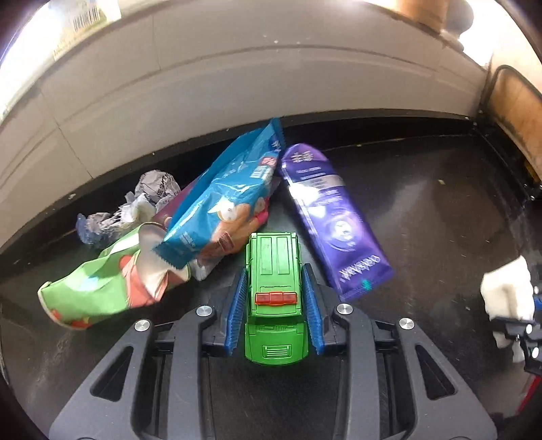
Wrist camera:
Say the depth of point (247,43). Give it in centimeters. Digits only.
11.9
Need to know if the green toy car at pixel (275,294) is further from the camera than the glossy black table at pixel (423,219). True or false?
False.
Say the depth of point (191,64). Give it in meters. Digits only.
0.119
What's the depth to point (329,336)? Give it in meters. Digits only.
0.066
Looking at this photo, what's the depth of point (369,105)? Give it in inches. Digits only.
7.9
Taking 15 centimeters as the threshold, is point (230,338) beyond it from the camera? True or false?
False.
